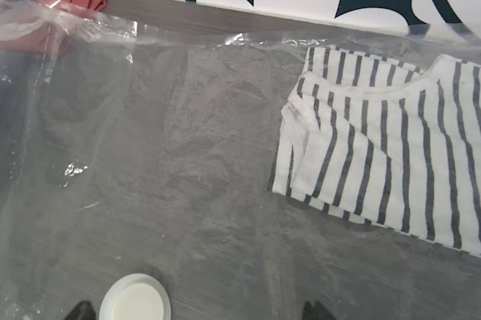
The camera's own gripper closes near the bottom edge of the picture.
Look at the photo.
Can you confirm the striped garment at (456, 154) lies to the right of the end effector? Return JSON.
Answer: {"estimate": true}
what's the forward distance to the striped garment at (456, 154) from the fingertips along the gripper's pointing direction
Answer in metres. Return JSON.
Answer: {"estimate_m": 0.189}
